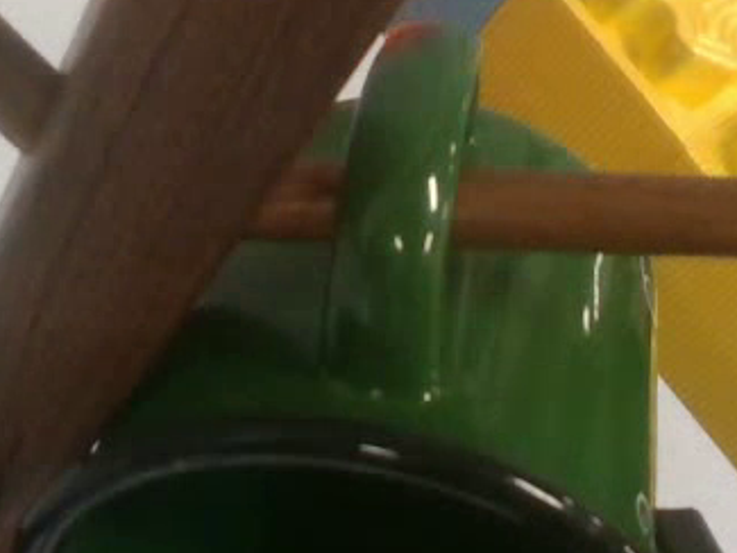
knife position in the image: Not found.
round peg position in the image: <611, 211>
